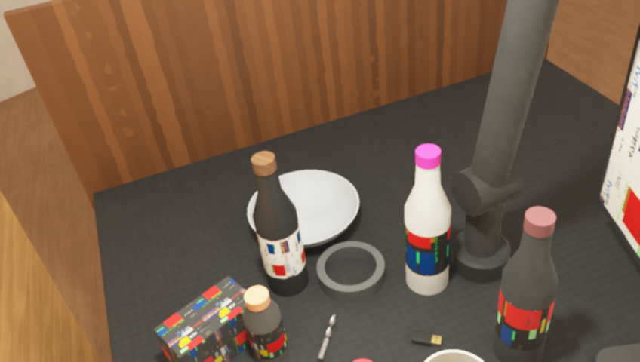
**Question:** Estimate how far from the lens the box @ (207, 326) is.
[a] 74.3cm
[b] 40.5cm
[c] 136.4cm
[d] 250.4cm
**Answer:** [a] 74.3cm

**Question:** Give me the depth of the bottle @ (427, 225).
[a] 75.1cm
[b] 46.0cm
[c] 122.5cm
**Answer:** [a] 75.1cm

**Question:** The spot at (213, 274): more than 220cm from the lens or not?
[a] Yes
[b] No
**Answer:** [b] No

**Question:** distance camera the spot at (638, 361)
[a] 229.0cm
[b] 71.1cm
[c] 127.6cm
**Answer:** [b] 71.1cm

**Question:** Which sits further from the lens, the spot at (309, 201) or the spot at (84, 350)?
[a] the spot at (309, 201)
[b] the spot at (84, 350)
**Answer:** [b] the spot at (84, 350)

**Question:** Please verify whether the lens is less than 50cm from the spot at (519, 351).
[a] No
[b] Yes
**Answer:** [a] No

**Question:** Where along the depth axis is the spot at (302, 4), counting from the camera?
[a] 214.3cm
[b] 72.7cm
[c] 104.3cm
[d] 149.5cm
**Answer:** [c] 104.3cm

